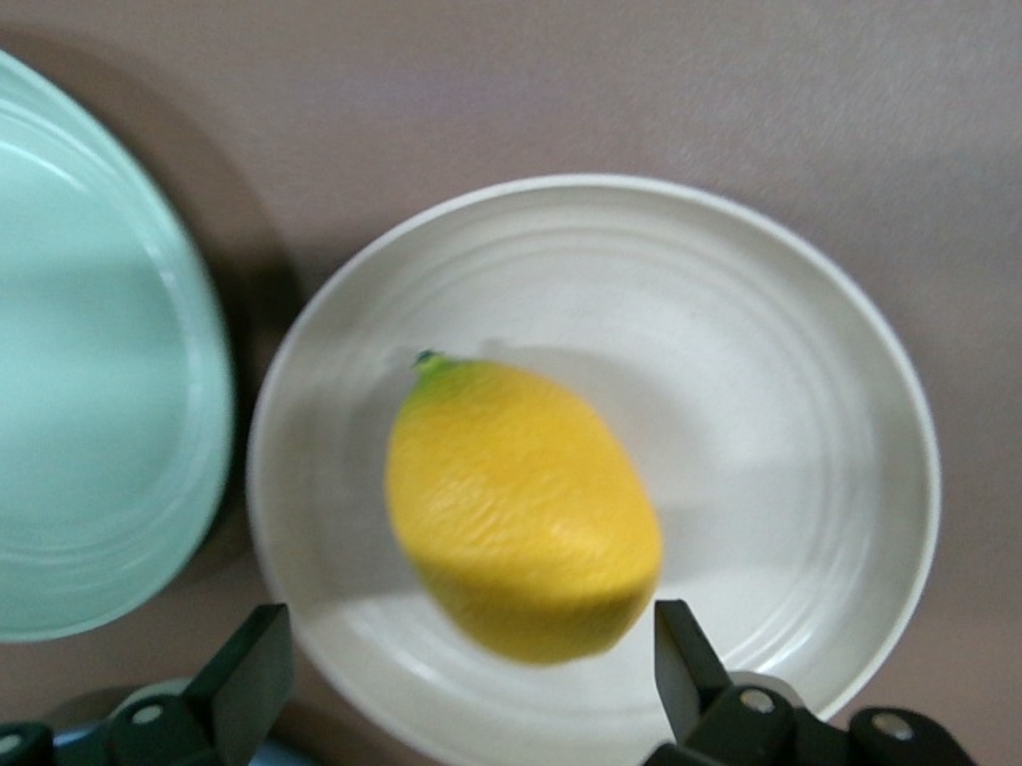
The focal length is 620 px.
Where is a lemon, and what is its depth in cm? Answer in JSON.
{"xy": [522, 508], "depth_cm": 14.9}
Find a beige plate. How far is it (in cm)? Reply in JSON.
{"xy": [797, 401], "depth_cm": 18.0}
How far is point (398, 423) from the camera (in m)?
0.172
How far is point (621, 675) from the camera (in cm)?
21.6
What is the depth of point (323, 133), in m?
0.185
